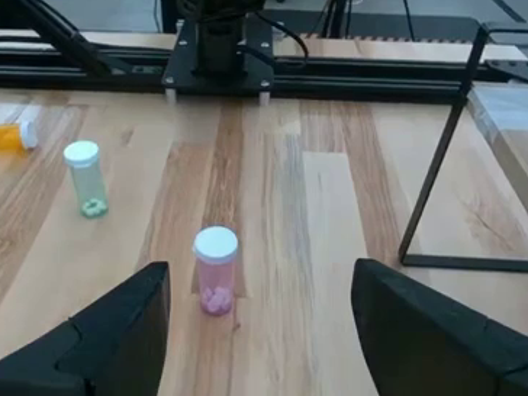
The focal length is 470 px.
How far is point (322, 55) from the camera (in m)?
0.633
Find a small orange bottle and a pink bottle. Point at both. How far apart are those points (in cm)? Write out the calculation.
Small orange bottle: at (12, 135), depth ≈ 45.8 cm
Pink bottle: at (215, 241), depth ≈ 28.7 cm
Offset in the image plane ≈ 21.9 cm
Depth offset = 45.8 − 28.7 = 17.1 cm
Distance = √(offset in the image plane² + depth offset²) = √(21.9² + 17.1²) = 27.8 cm
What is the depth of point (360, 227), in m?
0.386
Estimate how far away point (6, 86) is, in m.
0.567
